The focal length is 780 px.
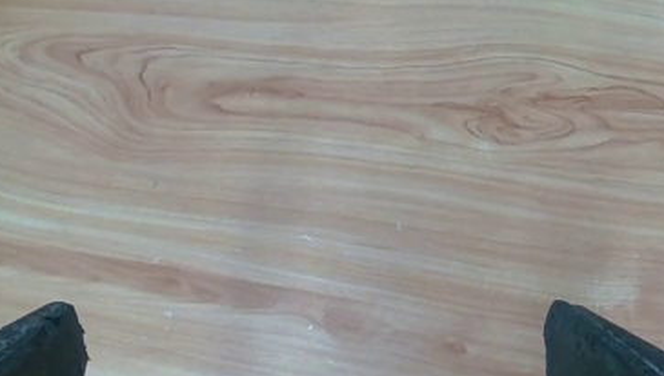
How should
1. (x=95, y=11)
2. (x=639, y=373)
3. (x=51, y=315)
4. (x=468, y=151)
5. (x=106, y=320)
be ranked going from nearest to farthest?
(x=639, y=373)
(x=51, y=315)
(x=468, y=151)
(x=106, y=320)
(x=95, y=11)

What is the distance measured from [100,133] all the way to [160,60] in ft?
0.158

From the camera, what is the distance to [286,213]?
1.179ft

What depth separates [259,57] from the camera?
1.267 ft

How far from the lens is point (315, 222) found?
354 mm

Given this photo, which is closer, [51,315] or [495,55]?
[51,315]

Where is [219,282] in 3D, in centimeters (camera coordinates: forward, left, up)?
(35.8, 5.2, -4.4)

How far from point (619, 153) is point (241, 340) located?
0.182m

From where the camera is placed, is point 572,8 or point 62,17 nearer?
point 572,8

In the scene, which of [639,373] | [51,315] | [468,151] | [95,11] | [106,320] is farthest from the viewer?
[95,11]

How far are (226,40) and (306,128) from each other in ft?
0.217

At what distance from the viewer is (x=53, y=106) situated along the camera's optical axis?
16.17 inches

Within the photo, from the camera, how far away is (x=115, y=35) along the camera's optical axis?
1.353 feet

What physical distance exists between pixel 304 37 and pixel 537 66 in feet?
0.364

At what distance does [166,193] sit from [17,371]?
0.877 feet

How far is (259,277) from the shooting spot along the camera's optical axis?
354mm

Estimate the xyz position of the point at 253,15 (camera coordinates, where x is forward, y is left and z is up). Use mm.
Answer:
(394, 39, 86)

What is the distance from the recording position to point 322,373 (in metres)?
0.334

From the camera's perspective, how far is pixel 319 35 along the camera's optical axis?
15.00 inches

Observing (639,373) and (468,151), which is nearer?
(639,373)

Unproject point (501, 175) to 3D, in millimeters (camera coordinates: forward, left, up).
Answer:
(339, -73, 5)

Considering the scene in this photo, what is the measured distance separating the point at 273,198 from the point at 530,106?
0.400 ft

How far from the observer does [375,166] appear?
13.97 inches
